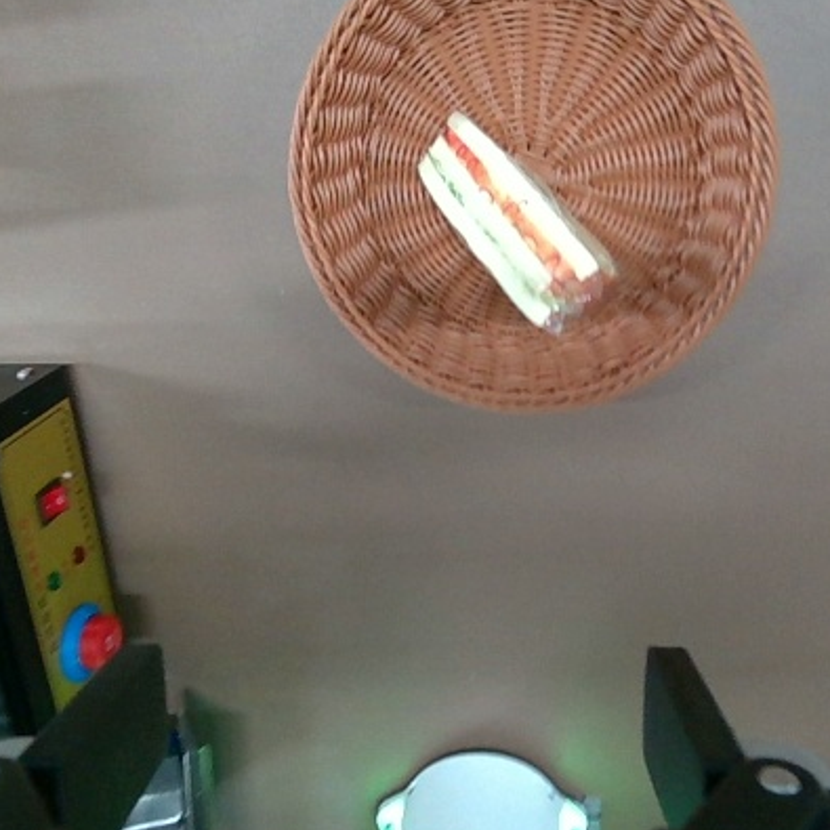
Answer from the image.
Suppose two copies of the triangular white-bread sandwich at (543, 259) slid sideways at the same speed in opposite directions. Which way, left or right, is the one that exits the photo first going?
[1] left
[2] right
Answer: [2]
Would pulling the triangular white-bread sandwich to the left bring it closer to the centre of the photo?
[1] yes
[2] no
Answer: [1]
